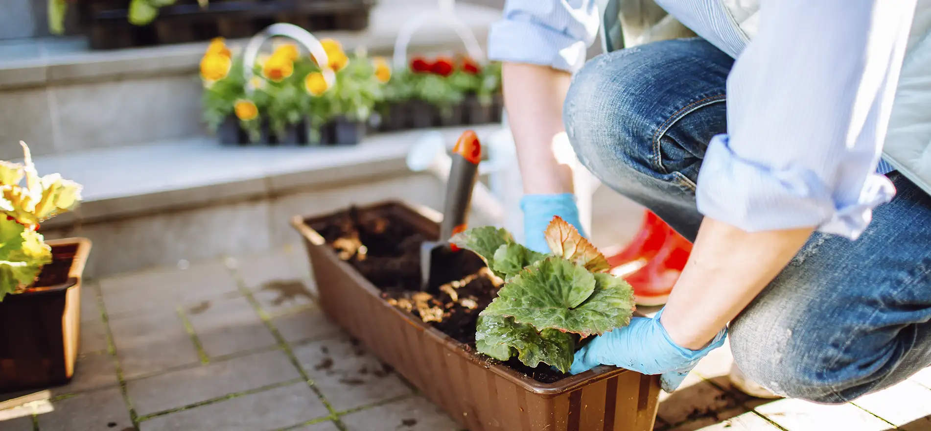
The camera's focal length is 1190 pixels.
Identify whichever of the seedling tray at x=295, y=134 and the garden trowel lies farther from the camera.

The seedling tray is the more distant one.

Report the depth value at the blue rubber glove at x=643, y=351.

I'd estimate 1.31 m.

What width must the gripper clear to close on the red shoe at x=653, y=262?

About 0.10 m, judging by the image.

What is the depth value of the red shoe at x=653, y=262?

The depth is 1.81 m.

